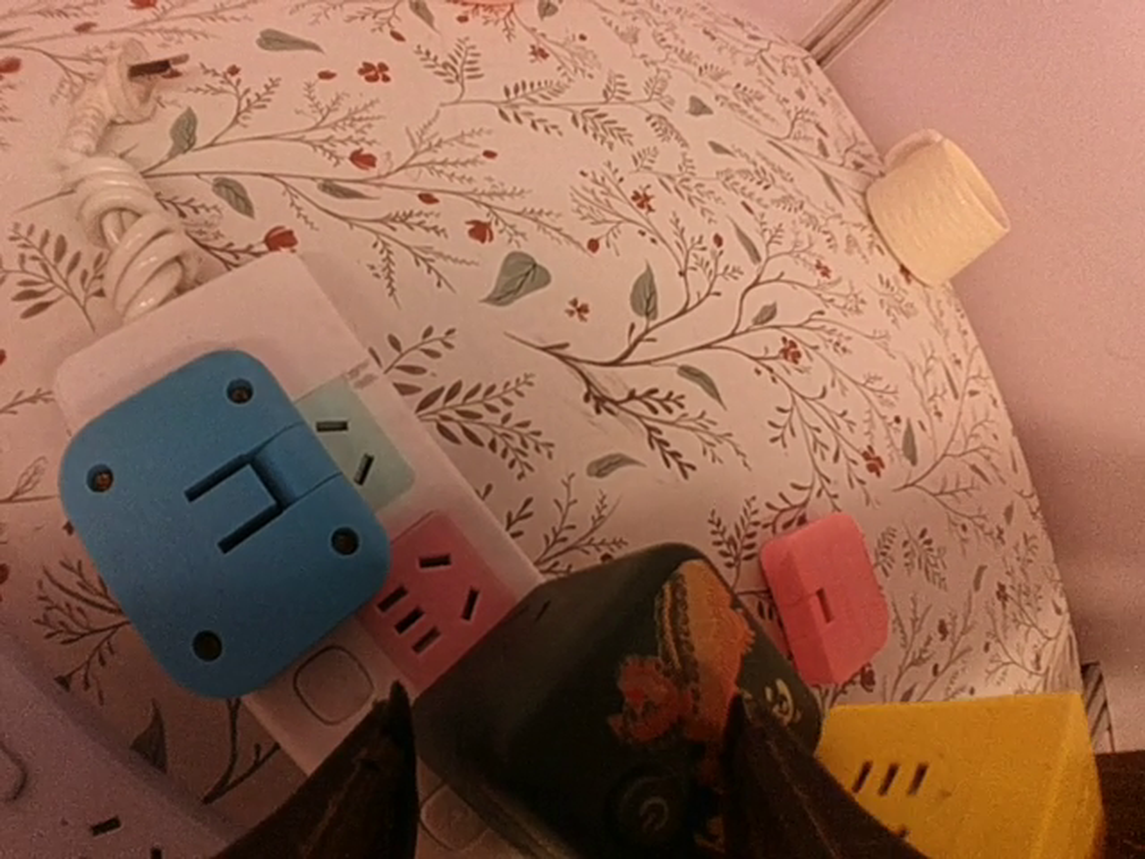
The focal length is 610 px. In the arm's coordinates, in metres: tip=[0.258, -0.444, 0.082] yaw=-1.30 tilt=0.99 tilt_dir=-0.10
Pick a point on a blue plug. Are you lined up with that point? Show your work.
Blue plug: at (220, 523)
Spot straight below the gripper: (569, 729)
Offset right in the picture ~ -0.061 m
Offset up in the picture ~ 0.034 m
Picture right, in the arm's axes = (cos(yaw), sin(yaw)) = (cos(-1.30), sin(-1.30)) = (0.267, -0.964)
Picture up, in the arm's axes = (-sin(yaw), cos(yaw)) = (0.964, 0.267)
Move = offset right * picture right + offset up * picture up = -0.061 * (0.267, -0.964) + 0.034 * (0.964, 0.267) = (0.016, 0.068) m
New position = tip + move = (0.258, -0.444) + (0.016, 0.068) = (0.274, -0.376) m
Distance to move = sqrt(0.016**2 + 0.068**2) = 0.070 m
Lined up (within 0.02 m)? 0.070 >= 0.02, so no
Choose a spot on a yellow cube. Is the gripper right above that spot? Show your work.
Yellow cube: at (988, 777)
Spot straight below the gripper: (569, 729)
Offset right in the picture ~ 0.058 m
Offset up in the picture ~ -0.017 m
Picture right, in the arm's axes = (cos(yaw), sin(yaw)) = (cos(-1.30), sin(-1.30)) = (0.267, -0.964)
Picture up, in the arm's axes = (-sin(yaw), cos(yaw)) = (0.964, 0.267)
Move = offset right * picture right + offset up * picture up = 0.058 * (0.267, -0.964) + (-0.017) * (0.964, 0.267) = (-0.001, -0.060) m
New position = tip + move = (0.258, -0.444) + (-0.001, -0.060) = (0.257, -0.504) m
Distance to move = sqrt((-0.001)**2 + (-0.060)**2) = 0.060 m
Lined up (within 0.02 m)? 0.060 >= 0.02, so no
